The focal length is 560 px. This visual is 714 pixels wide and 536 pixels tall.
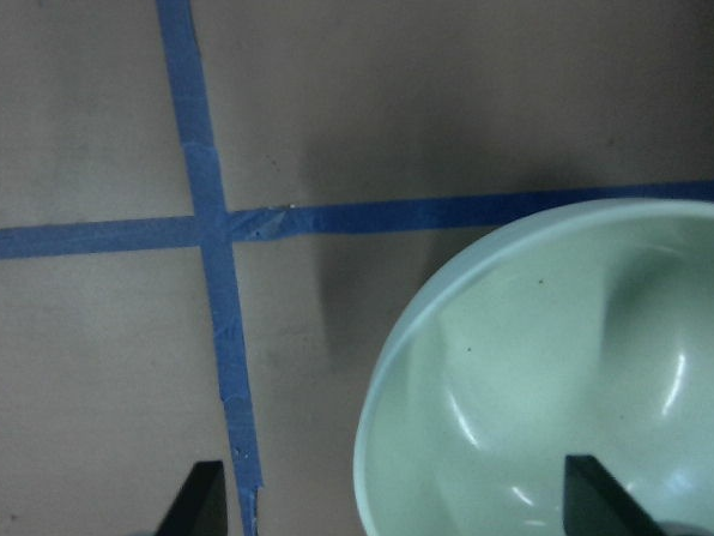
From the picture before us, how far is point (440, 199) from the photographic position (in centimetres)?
17.2

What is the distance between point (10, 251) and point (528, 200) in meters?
0.163

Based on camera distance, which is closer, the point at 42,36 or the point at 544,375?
the point at 42,36

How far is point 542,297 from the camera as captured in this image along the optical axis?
0.178 m

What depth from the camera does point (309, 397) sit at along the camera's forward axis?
0.641 ft

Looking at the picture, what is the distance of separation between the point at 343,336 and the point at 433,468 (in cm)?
5.1

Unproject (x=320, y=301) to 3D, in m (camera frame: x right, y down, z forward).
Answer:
(-0.012, 0.011, 0.183)

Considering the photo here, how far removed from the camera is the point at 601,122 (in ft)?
0.543

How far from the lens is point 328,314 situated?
0.184 meters

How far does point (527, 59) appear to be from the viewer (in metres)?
0.159

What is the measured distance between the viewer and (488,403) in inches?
7.58

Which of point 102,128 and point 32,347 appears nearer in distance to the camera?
point 102,128

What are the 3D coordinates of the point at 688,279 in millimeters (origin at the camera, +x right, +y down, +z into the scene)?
(98, 4, 165)

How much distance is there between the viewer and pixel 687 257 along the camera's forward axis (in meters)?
0.161

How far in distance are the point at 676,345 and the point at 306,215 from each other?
12.5cm

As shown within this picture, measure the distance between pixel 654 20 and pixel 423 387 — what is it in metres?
0.126

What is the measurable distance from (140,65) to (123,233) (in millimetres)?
50

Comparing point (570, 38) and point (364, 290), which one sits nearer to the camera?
point (570, 38)

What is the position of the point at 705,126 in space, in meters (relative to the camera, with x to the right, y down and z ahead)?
(0.104, -0.042, 0.167)

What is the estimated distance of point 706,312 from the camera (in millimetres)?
167

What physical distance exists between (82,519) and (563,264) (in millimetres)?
200
